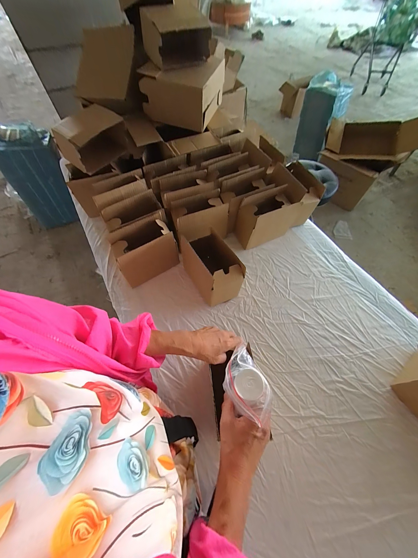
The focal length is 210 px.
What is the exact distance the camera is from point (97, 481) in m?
0.173

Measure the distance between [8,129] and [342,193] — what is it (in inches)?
95.54

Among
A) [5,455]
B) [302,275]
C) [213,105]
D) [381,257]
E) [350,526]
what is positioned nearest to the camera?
[5,455]

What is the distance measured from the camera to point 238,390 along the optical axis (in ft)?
0.931

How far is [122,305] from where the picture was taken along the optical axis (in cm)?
66.7

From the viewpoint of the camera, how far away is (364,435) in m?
0.514

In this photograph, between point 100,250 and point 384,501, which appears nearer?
point 384,501

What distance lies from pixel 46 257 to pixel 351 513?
2.020 meters

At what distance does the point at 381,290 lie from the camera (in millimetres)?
725

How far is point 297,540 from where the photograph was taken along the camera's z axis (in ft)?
1.382

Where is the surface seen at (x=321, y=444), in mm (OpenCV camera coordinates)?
(261, 385, 499)

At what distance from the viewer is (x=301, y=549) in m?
0.415

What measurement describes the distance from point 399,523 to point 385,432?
156 millimetres

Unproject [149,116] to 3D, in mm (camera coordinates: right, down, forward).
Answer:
(-225, -614, 811)

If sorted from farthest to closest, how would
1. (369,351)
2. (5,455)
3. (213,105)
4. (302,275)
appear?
(213,105) → (302,275) → (369,351) → (5,455)

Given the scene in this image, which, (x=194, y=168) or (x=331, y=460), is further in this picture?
(x=194, y=168)

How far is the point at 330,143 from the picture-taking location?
167.5 centimetres

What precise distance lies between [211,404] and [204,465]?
0.390 ft

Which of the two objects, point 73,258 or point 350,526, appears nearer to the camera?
point 350,526

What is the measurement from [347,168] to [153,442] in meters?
2.067

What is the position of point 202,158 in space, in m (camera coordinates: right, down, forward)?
(-0.026, -0.456, 0.810)

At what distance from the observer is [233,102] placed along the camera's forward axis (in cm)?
95.8

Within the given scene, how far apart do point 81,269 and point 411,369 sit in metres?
1.817
